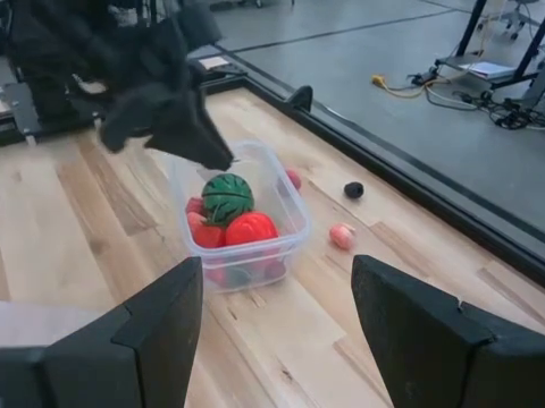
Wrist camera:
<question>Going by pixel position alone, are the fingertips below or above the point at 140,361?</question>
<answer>The fingertips appear above the point at 140,361 in the picture.</answer>
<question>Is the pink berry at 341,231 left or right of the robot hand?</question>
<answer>Right, as far as I can tell.</answer>
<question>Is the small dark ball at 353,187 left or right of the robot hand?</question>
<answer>Right, as far as I can tell.</answer>
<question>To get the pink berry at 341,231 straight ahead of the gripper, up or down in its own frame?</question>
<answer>In gripper coordinates, the vertical direction toward the pink berry at 341,231 is down.</answer>
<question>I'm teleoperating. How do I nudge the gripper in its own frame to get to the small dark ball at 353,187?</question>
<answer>It's 14 centimetres to the right, 10 centimetres down and 39 centimetres forward in the gripper's frame.</answer>
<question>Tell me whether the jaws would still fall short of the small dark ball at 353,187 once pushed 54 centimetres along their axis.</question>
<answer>No</answer>
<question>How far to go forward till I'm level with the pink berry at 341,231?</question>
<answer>Approximately 30 centimetres.</answer>
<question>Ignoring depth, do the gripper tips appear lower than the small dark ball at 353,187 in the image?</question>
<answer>Yes.</answer>
